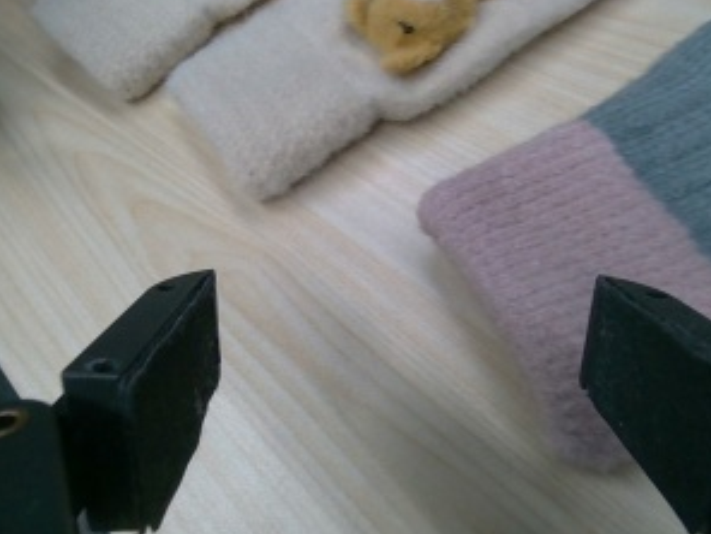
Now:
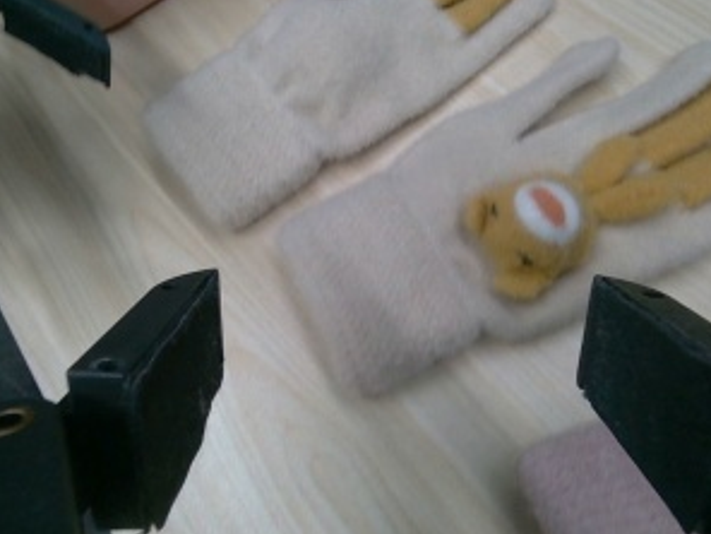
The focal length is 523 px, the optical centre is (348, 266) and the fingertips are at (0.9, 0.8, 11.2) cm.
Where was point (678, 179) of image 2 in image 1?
out of view
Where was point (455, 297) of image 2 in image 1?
[344, 85]
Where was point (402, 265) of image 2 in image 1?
[288, 69]
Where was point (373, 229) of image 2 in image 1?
[259, 49]
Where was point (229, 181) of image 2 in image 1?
[117, 45]
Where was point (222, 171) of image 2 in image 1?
[109, 37]
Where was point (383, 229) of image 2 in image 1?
[268, 47]
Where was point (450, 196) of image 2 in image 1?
[332, 4]
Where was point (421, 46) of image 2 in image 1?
out of view
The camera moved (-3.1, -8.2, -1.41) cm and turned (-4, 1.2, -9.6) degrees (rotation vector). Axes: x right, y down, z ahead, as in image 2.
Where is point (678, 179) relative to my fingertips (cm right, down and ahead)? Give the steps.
Match in image 1: out of view, so can't triangulate
Depth by eye ≈ 18.5 cm
Right of the camera = (x - centre x) · depth / focal length = (678 - 348) · 18.5 / 523 = 11.7 cm
Down from the camera = (y - centre y) · depth / focal length = (179 - 266) · 18.5 / 523 = -3.1 cm
Offset = (right, down, depth) - fingertips = (11.7, -3.1, 18.5) - (0.9, 0.8, 11.2) = (10.8, -3.9, 7.3) cm
Is that point where the fingertips would close? no
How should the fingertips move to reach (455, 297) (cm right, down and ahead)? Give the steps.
Match in image 1: (344, 85)
Lens distortion: small
Without the rotation = (344, 85) rotated by (4, -1.2, 9.6) degrees = (367, 44)
Parallax in y = 44 - 297 = -253 px
Pixels from centre = 44 - 266 = -222 px
Depth = (focal length · move down - pixels from centre · move ahead) / parallax = (523 · (-8.2) - (-222) · (-1.41)) / (-253) = (-4288.6 - 313.02) / (-253) = -4601.62 / (-253) = 18.2 cm
Right of the camera = (x - centre x) · depth / focal length = (455 - 348) · 18.2 / 523 = 3.7 cm
Down from the camera = (y - centre y) · depth / focal length = (297 - 266) · 18.2 / 523 = 1.1 cm
Offset = (right, down, depth) - fingertips = (3.7, 1.1, 18.2) - (0.9, 0.8, 11.2) = (2.8, 0.3, 7.0) cm
Is that point where the fingertips would close? no
